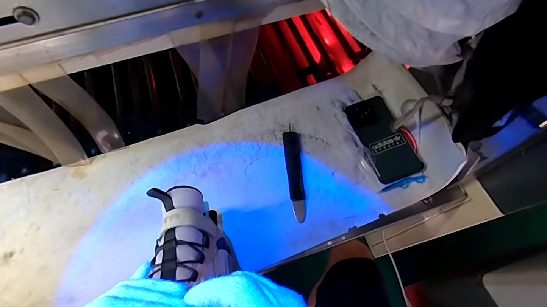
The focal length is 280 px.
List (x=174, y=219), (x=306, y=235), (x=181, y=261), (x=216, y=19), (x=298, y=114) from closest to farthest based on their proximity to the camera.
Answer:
(x=181, y=261) → (x=174, y=219) → (x=216, y=19) → (x=306, y=235) → (x=298, y=114)

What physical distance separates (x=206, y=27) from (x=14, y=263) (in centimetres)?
48.9

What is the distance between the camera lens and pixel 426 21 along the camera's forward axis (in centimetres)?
23.5

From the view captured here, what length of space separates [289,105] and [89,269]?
45.2cm

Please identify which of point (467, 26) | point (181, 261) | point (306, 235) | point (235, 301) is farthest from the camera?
point (306, 235)

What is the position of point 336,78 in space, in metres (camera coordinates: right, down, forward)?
(0.137, -0.162, 0.607)

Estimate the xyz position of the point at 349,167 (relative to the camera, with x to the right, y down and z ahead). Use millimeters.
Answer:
(136, 25, 501)

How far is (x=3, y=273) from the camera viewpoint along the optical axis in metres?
0.450

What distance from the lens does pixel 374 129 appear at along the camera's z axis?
510 mm

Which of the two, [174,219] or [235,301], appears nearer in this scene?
[235,301]

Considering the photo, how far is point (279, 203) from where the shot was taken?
0.481 m

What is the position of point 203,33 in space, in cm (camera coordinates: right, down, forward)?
(-9.7, -16.7, 38.7)

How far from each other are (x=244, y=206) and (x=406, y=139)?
12.40 inches

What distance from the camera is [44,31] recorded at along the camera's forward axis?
32.3cm

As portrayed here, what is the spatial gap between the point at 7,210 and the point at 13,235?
5.3 centimetres

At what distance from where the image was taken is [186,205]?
0.341 metres

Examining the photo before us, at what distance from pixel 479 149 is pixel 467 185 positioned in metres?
0.077

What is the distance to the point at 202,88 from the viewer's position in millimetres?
483

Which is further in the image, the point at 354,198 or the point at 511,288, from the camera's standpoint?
the point at 511,288

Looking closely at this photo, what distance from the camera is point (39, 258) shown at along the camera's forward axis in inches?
18.08

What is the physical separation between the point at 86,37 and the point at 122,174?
253mm

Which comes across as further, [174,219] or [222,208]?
[222,208]

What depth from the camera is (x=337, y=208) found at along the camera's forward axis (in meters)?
0.482
